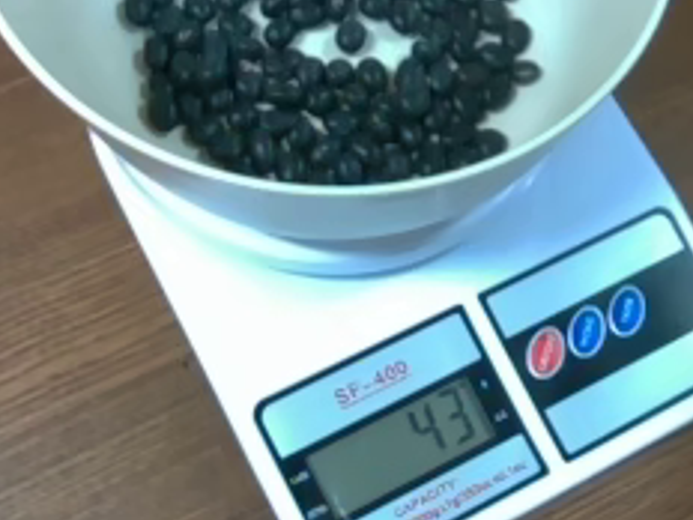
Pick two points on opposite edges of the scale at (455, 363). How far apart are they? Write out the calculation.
Physical size ≈ 15.0 cm
Edges: (211, 380), (647, 151)
Size in pixels = √((647 − 211)² + (380 − 151)²) = 492 px
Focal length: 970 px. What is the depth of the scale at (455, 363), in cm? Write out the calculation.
Distance = focal length × physical size / size in pixels = 970 × 15.0 / 492 = 29.6 cm
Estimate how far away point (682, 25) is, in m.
0.346
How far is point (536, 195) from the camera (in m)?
0.294
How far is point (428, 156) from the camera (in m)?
0.273
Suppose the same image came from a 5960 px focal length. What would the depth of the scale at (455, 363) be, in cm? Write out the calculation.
Distance = focal length × physical size / size in pixels = 5960 × 15.0 / 492 = 181.7 cm
